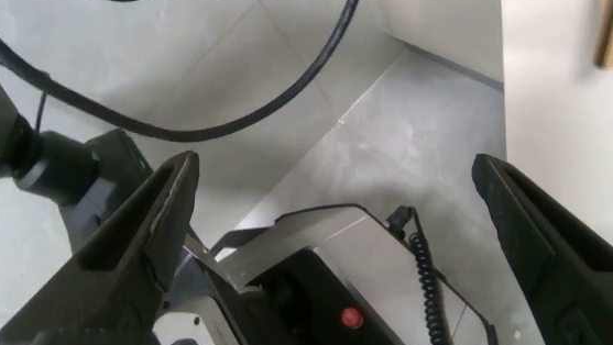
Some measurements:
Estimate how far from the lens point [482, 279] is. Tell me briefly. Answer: Depth: 25.8 inches.
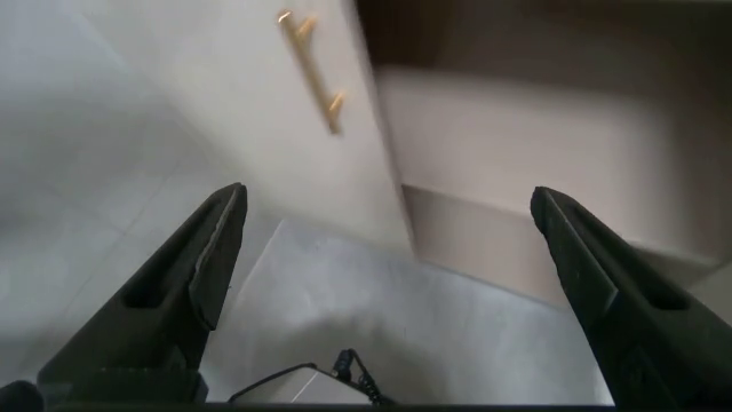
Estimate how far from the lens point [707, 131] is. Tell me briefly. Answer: Depth: 18.7 inches.
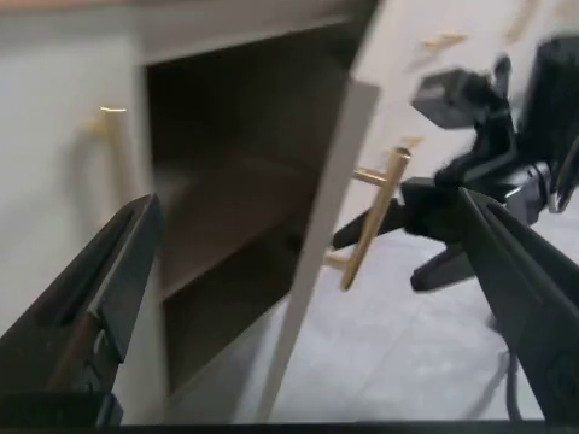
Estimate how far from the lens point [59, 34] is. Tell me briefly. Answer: Depth: 12.3 inches.
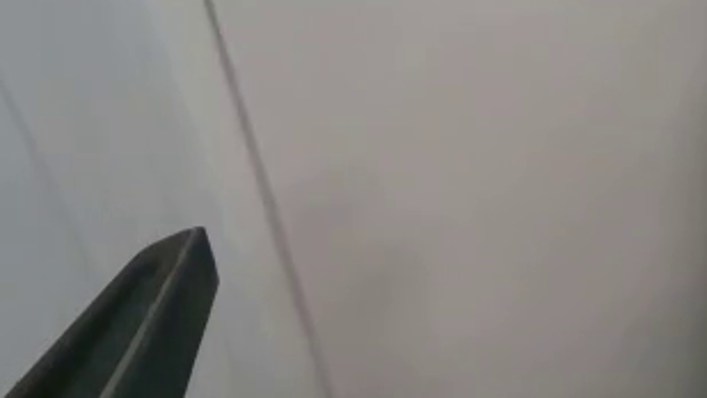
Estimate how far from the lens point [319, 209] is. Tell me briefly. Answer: Depth: 25.7 inches.
